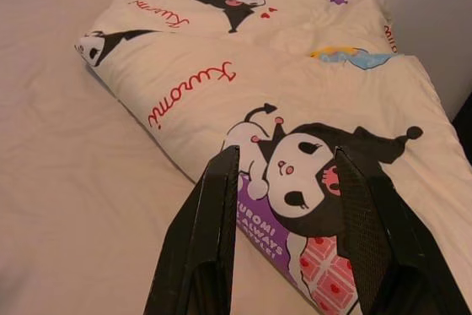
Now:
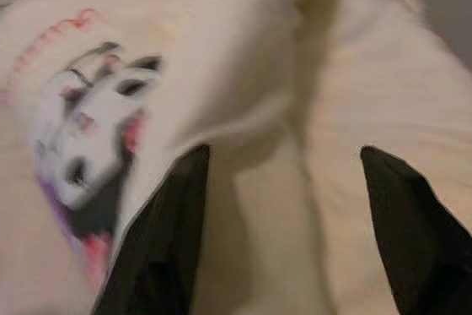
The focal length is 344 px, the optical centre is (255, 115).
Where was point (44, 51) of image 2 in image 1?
[208, 94]
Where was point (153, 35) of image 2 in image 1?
[297, 109]
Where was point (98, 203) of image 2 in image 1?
[317, 223]
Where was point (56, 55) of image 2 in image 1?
[224, 103]
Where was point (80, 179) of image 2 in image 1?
[298, 207]
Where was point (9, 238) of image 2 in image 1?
hidden
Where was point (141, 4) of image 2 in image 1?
[267, 71]
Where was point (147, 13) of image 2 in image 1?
[278, 83]
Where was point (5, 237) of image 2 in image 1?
hidden
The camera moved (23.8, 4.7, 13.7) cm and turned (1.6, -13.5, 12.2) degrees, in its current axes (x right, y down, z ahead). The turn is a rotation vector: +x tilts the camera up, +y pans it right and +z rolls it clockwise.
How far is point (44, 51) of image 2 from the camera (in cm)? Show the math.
Same point in image 1: (208, 94)
Lens distortion: small
Corrected for the turn = (208, 94) rotated by (-1.6, 13.5, -12.2) degrees = (287, 105)
Disparity in x = 287 - 44 = 243 px
Pixels from centre = 287 - 255 = 32 px
Depth = (focal length * move right - pixels from centre * move ahead) / disparity = (344 * 23.8 - 32 * 13.7) / 243 = (8187.2 - 438.4) / 243 = 7748.8 / 243 = 31.9 cm
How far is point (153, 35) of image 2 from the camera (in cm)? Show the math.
Same point in image 1: (297, 109)
Lens distortion: small
Corrected for the turn = (297, 109) rotated by (-1.6, 13.5, -12.2) degrees = (381, 100)
Disparity in x = 381 - 153 = 228 px
Pixels from centre = 381 - 255 = 126 px
Depth = (focal length * move right - pixels from centre * move ahead) / disparity = (344 * 23.8 - 126 * 13.7) / 228 = (8187.2 - 1726.2) / 228 = 6461 / 228 = 28.3 cm
